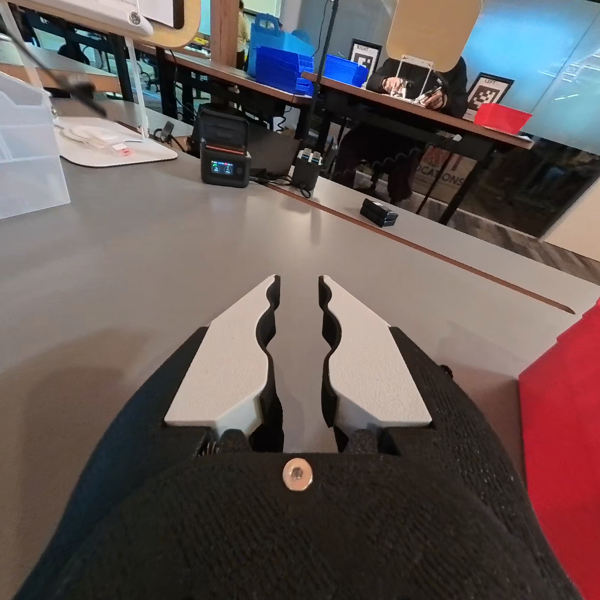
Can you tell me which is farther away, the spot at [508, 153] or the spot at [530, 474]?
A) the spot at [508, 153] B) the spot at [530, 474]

A) the spot at [508, 153]

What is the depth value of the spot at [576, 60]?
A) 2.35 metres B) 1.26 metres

A) 2.35 metres

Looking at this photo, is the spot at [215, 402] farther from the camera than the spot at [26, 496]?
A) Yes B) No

B) No

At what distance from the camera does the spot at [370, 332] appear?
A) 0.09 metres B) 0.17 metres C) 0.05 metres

A) 0.09 metres

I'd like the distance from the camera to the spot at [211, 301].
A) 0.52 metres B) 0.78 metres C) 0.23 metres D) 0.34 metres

C) 0.23 metres

